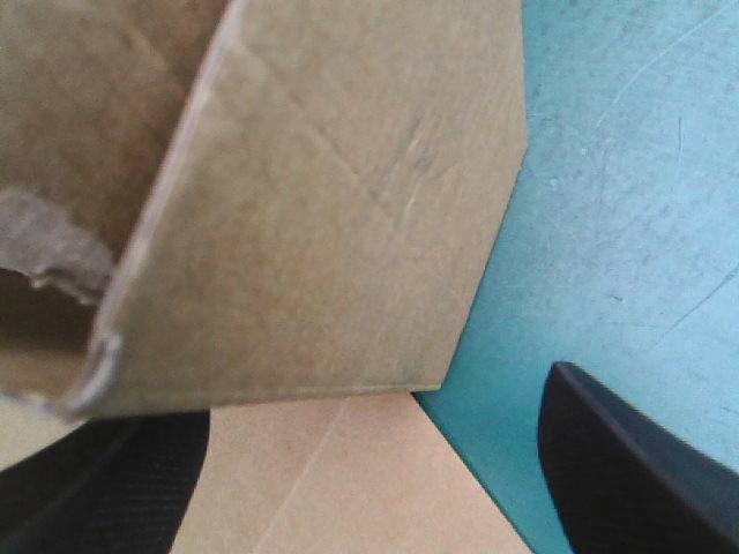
> How far does the surface at (714, 197) sit from the surface at (417, 290)?
About 12.9 centimetres, straight-line.
> Judging from the image, how far is the surface at (275, 450) from the surface at (169, 442)?
13.8 centimetres or so.
> What's the camera's distance to the surface at (575, 66)?
Its depth is about 22.5 centimetres.
> When you look at this photo, can you tell me which of the two, the surface at (169, 442) or the surface at (606, 266), is positioned farther away from the camera that took it?
I'd go with the surface at (606, 266).
> Is the distance from the camera to the surface at (275, 450) smaller than the distance from the camera to the surface at (417, 290)? Write 1 for yes and 0 for no.
0
